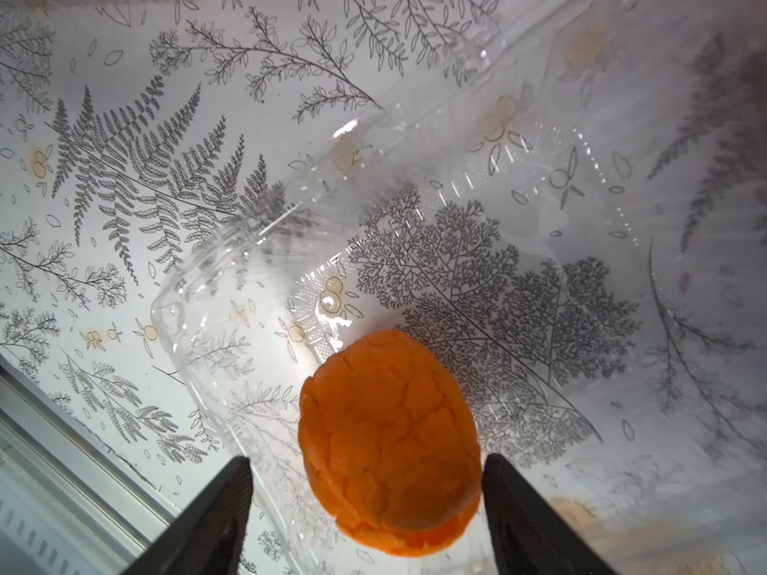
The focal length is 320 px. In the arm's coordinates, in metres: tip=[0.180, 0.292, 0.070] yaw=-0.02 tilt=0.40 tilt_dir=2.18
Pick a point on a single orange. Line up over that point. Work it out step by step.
Single orange: at (389, 438)
Spot straight below the gripper: (364, 473)
Error right in the picture ≈ 0.008 m
Error up in the picture ≈ 0.014 m
Picture right, in the arm's axes = (cos(yaw), sin(yaw)) = (cos(-0.02), sin(-0.02)) = (1.000, -0.020)
Picture up, in the arm's axes = (-sin(yaw), cos(yaw)) = (0.020, 1.000)
Move = error right × picture right + error up × picture up = 0.008 × (1.000, -0.020) + 0.014 × (0.020, 1.000) = (0.008, 0.014) m
Goal = tip + move = (0.180, 0.292) + (0.008, 0.014) = (0.188, 0.306) m
Distance to move = √(0.008² + 0.014²) = 0.016 m
Lined up before moving (within 0.02 m)? 0.016 < 0.02, so yes
